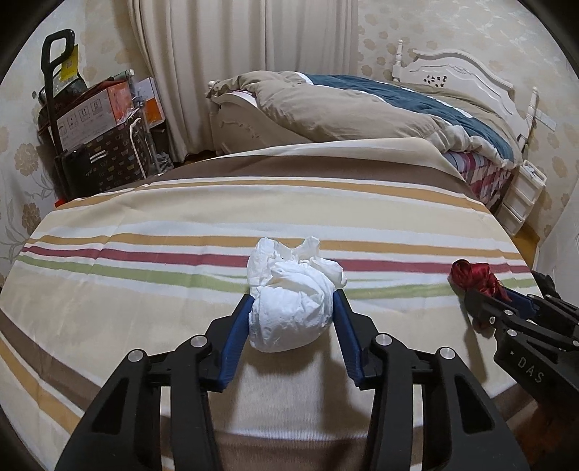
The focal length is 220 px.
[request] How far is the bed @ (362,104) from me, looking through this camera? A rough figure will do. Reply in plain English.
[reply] The bed lies at roughly 38 centimetres from the camera.
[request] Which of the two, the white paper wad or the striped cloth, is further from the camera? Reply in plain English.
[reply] Of the white paper wad and the striped cloth, the more remote from the camera is the striped cloth.
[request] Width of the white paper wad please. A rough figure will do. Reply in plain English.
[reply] To fit around the white paper wad, the fingers should spread 4 centimetres.
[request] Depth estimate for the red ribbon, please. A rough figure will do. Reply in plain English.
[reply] The camera sees the red ribbon at a depth of 12 centimetres.
